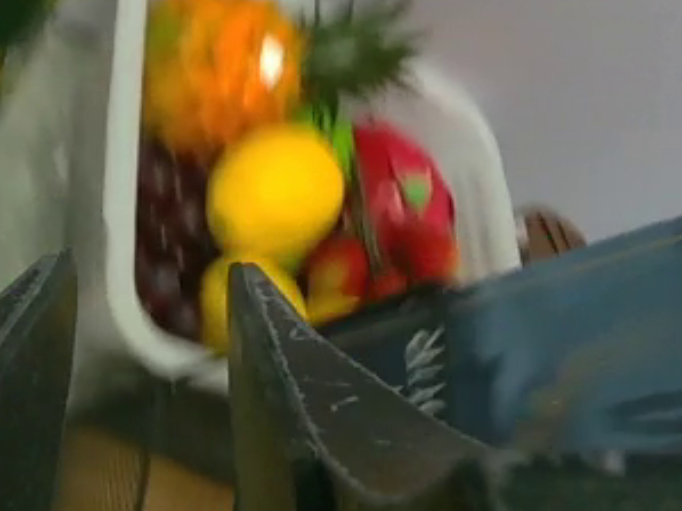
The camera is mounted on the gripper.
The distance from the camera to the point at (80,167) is 51.5 cm.
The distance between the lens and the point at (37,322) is 11.2 cm.
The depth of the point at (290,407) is 8.8 cm.
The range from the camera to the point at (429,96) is 66.3 cm.
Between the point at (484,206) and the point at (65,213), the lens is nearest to the point at (65,213).
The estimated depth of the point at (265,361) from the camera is 10.0 cm.
